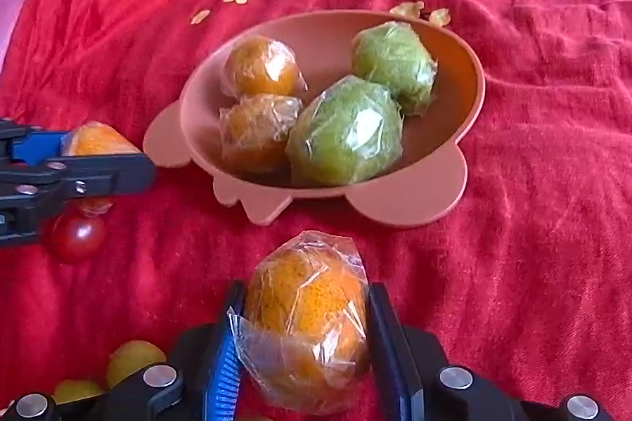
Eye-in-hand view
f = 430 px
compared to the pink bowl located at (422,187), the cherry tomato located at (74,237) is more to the left in this shot.
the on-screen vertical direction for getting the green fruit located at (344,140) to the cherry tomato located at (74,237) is down
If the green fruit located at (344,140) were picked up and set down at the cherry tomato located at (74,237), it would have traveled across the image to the left.
